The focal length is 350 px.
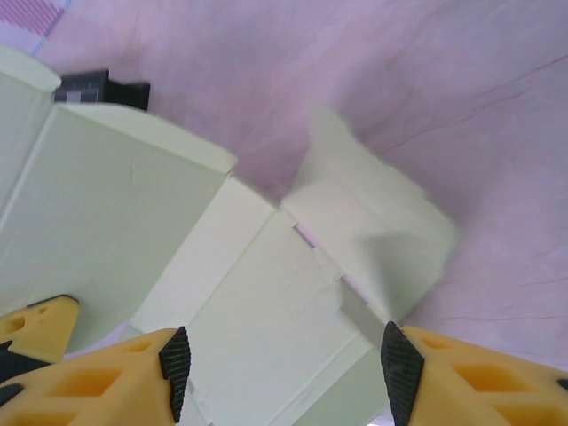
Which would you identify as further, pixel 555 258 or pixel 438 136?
pixel 438 136

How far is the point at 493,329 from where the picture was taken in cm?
14.9

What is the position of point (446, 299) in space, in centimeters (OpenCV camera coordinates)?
(7.8, 4.0, 16.2)

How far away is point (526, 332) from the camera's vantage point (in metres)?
0.14

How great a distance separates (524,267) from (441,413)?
111mm

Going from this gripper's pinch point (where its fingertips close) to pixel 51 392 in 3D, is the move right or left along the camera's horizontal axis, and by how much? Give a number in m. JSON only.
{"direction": "left", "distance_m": 0.042}

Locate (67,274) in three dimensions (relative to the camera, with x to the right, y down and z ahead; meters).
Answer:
(-0.128, 0.036, 0.208)

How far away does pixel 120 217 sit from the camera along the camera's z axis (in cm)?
20.1

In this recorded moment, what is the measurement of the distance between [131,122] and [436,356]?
0.515 feet

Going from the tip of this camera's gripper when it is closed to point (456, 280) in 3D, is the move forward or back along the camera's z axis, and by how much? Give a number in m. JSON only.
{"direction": "forward", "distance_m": 0.066}

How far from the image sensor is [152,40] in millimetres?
340

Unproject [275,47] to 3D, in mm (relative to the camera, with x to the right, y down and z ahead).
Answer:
(-3, -113, 235)

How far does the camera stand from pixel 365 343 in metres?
0.18

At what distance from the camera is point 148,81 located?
1.123 feet

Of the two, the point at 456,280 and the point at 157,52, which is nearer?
the point at 456,280

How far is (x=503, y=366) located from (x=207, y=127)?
257 mm

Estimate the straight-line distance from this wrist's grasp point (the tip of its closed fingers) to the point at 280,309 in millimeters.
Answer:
131

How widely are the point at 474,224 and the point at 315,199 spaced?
0.282 ft

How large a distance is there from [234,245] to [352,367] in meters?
0.11

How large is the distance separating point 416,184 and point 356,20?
0.10 m

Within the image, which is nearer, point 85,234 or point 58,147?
point 58,147

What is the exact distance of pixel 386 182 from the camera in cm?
18.0

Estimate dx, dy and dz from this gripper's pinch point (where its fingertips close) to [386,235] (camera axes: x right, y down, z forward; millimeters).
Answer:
(53, -24, 87)

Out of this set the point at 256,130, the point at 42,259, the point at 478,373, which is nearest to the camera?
the point at 478,373

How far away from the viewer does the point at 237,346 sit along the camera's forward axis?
239 mm

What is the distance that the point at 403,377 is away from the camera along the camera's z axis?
0.256 ft

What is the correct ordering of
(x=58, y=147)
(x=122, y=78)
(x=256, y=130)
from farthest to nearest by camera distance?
(x=122, y=78), (x=256, y=130), (x=58, y=147)
